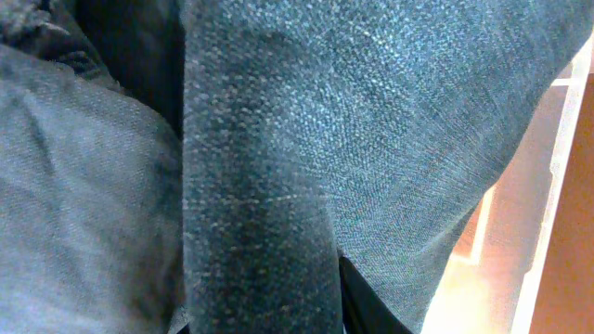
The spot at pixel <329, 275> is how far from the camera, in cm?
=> The depth of the spot at pixel <329, 275> is 7.3 centimetres.
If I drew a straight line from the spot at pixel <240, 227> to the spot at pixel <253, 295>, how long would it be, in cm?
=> The spot at pixel <253, 295> lies at a distance from the spot at pixel <240, 227> of about 1.5 centimetres.
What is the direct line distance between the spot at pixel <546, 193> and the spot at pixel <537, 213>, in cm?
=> The vector from the spot at pixel <546, 193> to the spot at pixel <537, 213> has a length of 1.6 centimetres.
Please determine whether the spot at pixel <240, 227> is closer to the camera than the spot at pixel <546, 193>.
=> yes
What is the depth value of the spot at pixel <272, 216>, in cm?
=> The spot at pixel <272, 216> lies at roughly 6.9 centimetres from the camera.
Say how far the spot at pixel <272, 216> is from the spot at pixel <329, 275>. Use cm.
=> The distance separating the spot at pixel <272, 216> and the spot at pixel <329, 275> is roughly 2.0 centimetres.
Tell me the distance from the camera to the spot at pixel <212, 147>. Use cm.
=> The depth of the spot at pixel <212, 147> is 6.9 centimetres.
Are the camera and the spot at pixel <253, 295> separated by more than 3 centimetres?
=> yes
